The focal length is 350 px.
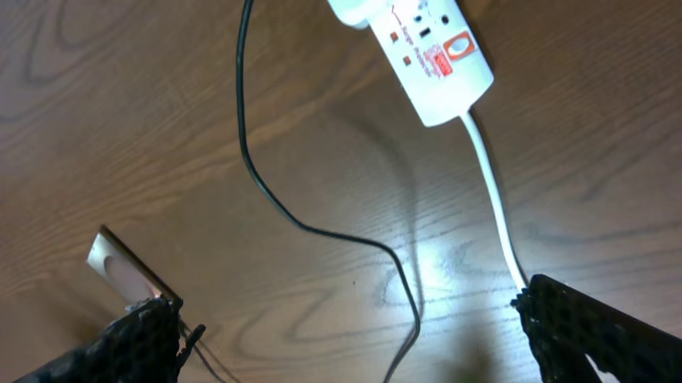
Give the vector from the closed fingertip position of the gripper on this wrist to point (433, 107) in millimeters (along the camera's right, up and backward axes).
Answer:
(82, 105, -200)

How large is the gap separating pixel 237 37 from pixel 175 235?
27.0 cm

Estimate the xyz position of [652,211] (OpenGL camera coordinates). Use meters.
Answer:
(0.263, -0.018, -0.286)

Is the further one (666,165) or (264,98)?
(264,98)

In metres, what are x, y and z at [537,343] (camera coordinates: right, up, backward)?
(0.047, -0.036, -0.081)

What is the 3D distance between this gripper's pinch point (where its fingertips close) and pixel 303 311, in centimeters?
35.6

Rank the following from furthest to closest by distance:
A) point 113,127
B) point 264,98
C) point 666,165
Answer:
point 113,127 > point 264,98 > point 666,165

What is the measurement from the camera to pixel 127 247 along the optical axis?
0.50 m

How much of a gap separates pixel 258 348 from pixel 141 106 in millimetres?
350

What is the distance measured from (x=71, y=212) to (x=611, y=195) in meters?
0.68

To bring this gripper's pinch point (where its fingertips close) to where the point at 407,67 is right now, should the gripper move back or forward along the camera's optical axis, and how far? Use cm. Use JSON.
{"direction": "forward", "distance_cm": 19.8}

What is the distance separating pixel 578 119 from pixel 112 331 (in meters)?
0.34

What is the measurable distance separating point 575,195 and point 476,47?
0.16 m

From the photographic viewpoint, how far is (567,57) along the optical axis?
0.28 m

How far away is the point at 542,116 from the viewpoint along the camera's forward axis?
0.961 feet

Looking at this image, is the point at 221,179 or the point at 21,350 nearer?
the point at 221,179

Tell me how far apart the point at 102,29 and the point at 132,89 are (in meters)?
0.08

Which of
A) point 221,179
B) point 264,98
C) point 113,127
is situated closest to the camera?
point 264,98

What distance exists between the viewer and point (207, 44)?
0.37 metres

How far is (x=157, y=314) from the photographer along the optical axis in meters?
0.09

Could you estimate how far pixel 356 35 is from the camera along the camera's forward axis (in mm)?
323

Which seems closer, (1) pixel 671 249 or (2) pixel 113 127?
(1) pixel 671 249

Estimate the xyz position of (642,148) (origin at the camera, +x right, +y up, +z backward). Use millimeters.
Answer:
(247, 34, -277)

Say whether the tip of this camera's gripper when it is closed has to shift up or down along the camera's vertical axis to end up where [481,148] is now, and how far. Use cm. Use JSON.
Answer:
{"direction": "up", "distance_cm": 7.1}

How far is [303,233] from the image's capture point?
1.309ft

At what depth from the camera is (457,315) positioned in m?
0.36

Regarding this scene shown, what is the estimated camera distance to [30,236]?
1.877ft
